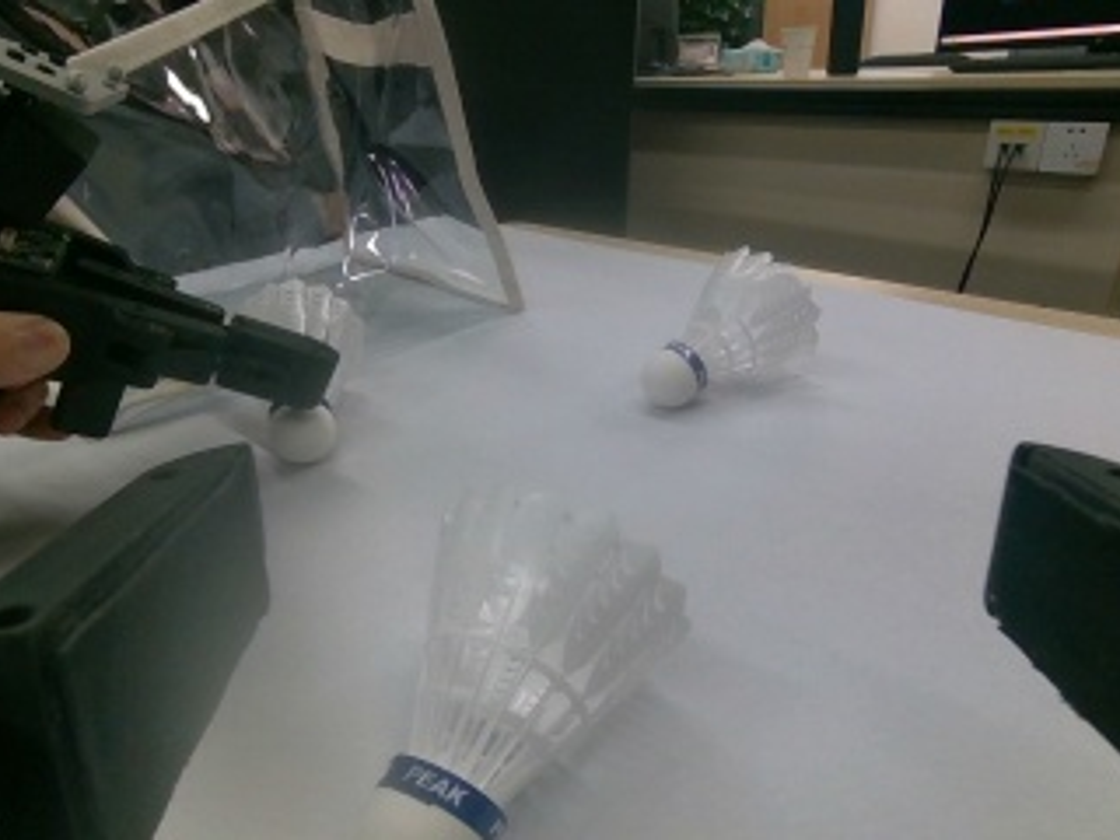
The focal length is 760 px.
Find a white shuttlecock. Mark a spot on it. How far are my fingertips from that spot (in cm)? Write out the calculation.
Where the fingertips would meet: pixel (615, 463), depth ≈ 11.2 cm
White shuttlecock: pixel (750, 341), depth ≈ 32.7 cm
Forward = object depth - fingertip depth = 32.7 - 11.2 = 21.5 cm
Right of the fingertips ≈ 7.5 cm
Down from the fingertips ≈ -4.0 cm
Distance = sqrt(forward^2 + right^2 + down^2) = sqrt(21.5^2 + 7.5^2 + (-4.0)^2) = 23.1 cm
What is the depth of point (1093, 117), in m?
1.230
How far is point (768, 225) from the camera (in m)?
1.690
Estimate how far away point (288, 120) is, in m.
0.401
